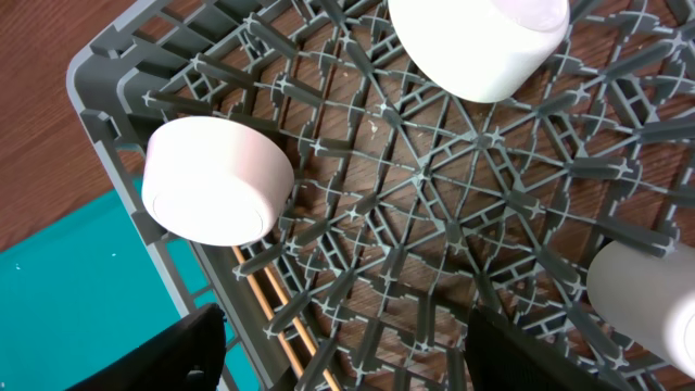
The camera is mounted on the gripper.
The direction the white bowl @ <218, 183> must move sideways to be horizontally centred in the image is right.
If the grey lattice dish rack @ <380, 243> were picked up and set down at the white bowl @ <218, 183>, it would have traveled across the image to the left.
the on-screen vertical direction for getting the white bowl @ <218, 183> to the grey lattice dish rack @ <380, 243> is down
